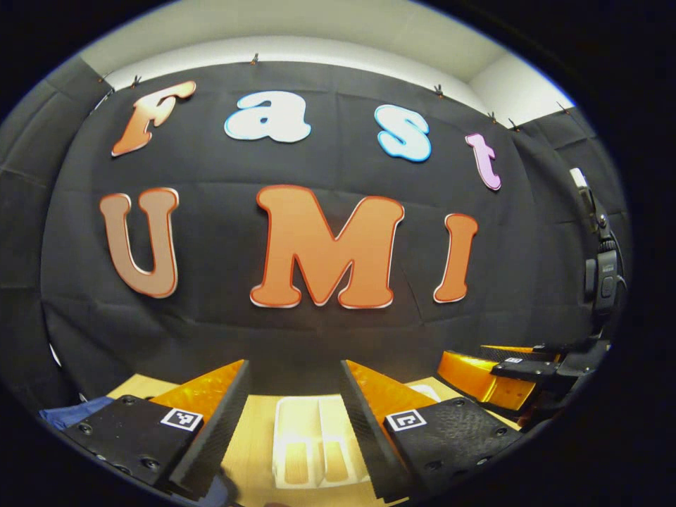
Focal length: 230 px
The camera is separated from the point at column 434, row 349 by 63.3 centimetres.
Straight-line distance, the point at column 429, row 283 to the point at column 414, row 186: 30.4 centimetres.
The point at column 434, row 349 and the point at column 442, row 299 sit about 20.1 centimetres from each other.
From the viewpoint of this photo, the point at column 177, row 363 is 46.3 centimetres away.
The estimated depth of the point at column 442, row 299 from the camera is 60.5 centimetres.
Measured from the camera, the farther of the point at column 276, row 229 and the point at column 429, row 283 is the point at column 429, row 283.
